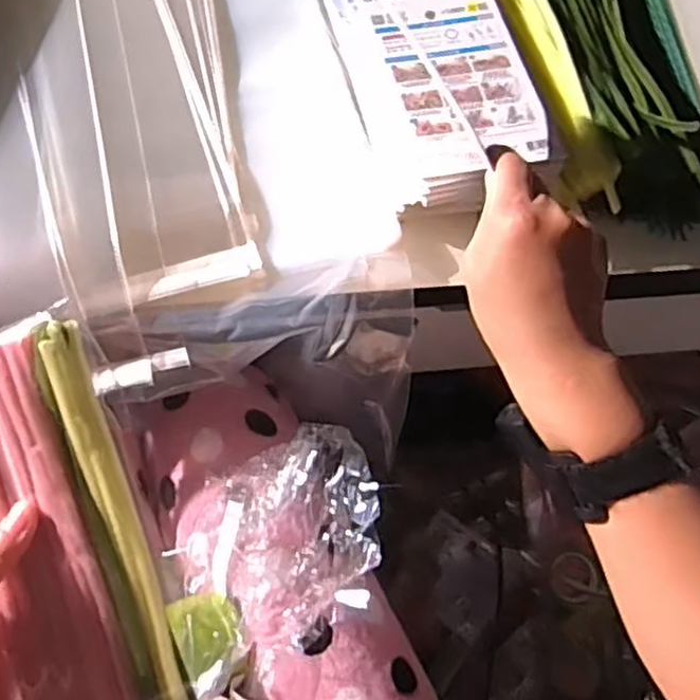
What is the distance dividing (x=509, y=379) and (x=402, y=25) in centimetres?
33.2

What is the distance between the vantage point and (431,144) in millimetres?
520

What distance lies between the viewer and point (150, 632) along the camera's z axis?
321 mm

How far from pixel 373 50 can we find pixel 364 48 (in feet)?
0.039

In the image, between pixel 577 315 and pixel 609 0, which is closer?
pixel 577 315

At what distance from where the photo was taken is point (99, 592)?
314 mm

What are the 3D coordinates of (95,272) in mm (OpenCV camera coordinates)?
(-179, -54, 485)

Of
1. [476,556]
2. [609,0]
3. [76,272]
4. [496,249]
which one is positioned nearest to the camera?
[496,249]

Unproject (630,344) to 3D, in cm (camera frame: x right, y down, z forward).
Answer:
(28.1, -0.9, 75.6)

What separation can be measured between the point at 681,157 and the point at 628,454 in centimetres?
34.1

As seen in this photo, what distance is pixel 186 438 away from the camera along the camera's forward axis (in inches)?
22.42

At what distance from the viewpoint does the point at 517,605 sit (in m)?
0.858

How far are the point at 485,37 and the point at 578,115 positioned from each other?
0.097 meters

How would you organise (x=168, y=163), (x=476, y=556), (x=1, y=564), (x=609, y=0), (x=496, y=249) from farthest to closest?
(x=476, y=556)
(x=609, y=0)
(x=168, y=163)
(x=496, y=249)
(x=1, y=564)

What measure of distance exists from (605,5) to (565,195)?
0.773ft

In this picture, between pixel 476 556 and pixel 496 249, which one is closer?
pixel 496 249

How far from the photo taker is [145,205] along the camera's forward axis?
50.8 centimetres

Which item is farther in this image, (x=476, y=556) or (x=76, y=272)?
(x=476, y=556)

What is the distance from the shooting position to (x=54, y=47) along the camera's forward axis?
0.557 m

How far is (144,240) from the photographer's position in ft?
1.640

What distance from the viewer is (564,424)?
368 mm

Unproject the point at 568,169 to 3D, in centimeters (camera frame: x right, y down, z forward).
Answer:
(16.7, -14.0, 55.8)

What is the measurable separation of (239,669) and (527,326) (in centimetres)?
32.4
